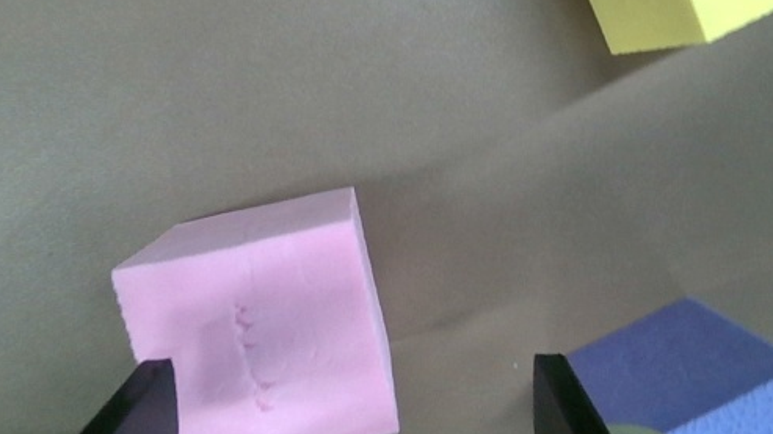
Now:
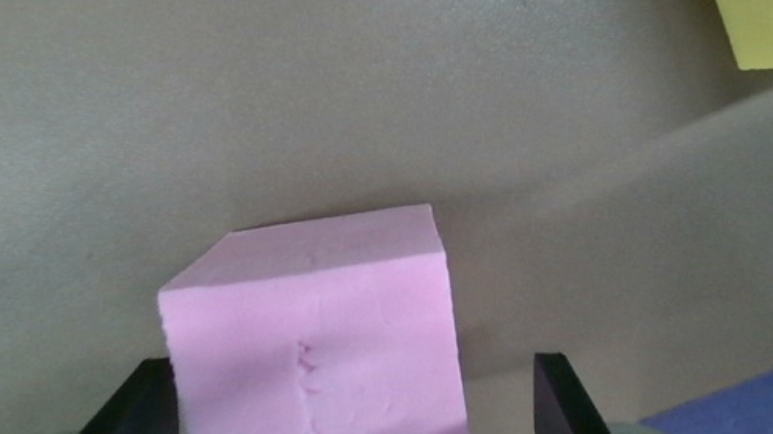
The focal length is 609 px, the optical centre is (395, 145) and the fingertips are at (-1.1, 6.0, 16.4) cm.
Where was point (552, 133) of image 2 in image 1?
[456, 118]
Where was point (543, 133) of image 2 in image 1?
[448, 119]
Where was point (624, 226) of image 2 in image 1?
[524, 195]
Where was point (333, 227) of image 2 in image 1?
[267, 211]
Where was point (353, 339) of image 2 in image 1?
[281, 299]
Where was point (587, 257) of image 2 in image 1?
[493, 224]
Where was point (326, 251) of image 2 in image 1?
[257, 228]
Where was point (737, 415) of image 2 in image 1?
[626, 349]
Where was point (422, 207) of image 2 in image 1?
[346, 189]
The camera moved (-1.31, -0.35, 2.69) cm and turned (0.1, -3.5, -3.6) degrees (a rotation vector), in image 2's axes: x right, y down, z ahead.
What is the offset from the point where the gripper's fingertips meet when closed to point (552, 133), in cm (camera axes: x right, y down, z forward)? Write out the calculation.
Match in image 1: (456, 118)
Lens distortion: small
With the camera's turn undone = (456, 118) rotated by (-0.1, 3.5, 3.6) degrees = (495, 124)
Parallax in x = 495 − 552 = -57 px
Pixels from centre = 495 − 395 = 100 px
Depth = (focal length × move right − pixels from centre × move ahead) / parallax = (609 × (-1.31) − 100 × 2.69) / (-57) = (-797.79 − 269) / (-57) = -1066.79 / (-57) = 18.7 cm
Right of the camera = (x − centre x) × depth / focal length = (552 − 395) × 18.7 / 609 = 4.8 cm
Down from the camera = (y − centre y) × depth / focal length = (133 − 145) × 18.7 / 609 = -0.4 cm
From the fingertips = (right, down, depth) − fingertips = (4.8, -0.4, 18.7) − (-1.1, 6.0, 16.4) = (5.9, -6.4, 2.3) cm
Would the fingertips close on that exact spot? no
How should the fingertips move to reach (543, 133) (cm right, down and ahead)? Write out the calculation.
Match in image 1: (448, 119)
Lens distortion: small
With the camera's turn undone = (448, 119) rotated by (-0.1, 3.5, 3.6) degrees = (487, 124)
Parallax in x = 487 − 543 = -56 px
Pixels from centre = 487 − 395 = 92 px
Depth = (focal length × move right − pixels from centre × move ahead) / parallax = (609 × (-1.31) − 92 × 2.69) / (-56) = (-797.79 − 247.48) / (-56) = -1045.27 / (-56) = 18.7 cm
Right of the camera = (x − centre x) × depth / focal length = (543 − 395) × 18.7 / 609 = 4.5 cm
Down from the camera = (y − centre y) × depth / focal length = (133 − 145) × 18.7 / 609 = -0.4 cm
From the fingertips = (right, down, depth) − fingertips = (4.5, -0.4, 18.7) − (-1.1, 6.0, 16.4) = (5.6, -6.4, 2.3) cm
Would the fingertips close on that exact spot? no
